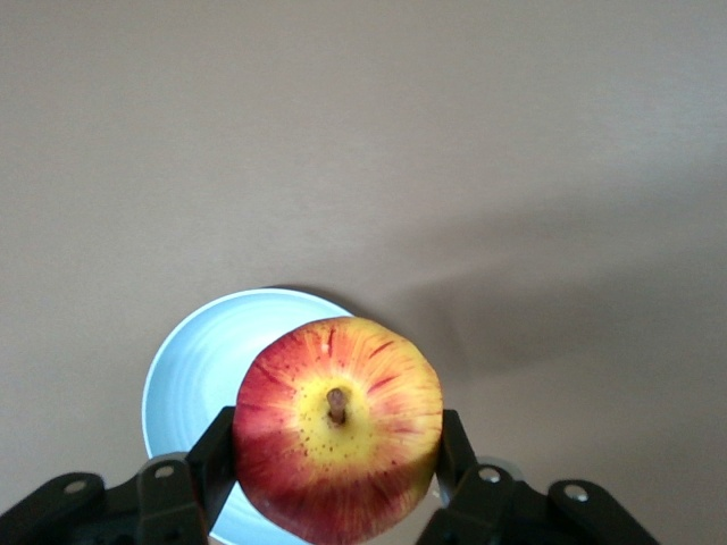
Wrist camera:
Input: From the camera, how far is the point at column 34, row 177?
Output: 34.0 cm
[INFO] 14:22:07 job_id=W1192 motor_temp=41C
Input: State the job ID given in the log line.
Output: The job ID is W1192.
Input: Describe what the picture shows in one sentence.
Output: A black robotic gripper holds a red and yellow apple above a light blue plate on a plain greyish surface.
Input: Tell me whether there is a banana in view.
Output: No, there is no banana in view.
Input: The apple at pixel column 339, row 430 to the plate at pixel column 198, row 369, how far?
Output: 23.7 cm
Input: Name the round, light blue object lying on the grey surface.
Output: It is a plate.
